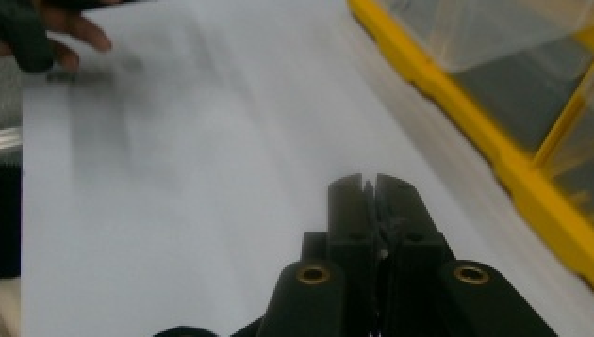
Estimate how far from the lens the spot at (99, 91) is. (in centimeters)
35.2 cm
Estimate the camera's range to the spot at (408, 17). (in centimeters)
18.7 cm
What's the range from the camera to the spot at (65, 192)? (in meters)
0.285 m
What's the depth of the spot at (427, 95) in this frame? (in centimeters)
33.5 cm
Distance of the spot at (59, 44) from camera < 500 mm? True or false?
true
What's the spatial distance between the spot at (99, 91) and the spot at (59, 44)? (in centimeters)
4.5 cm
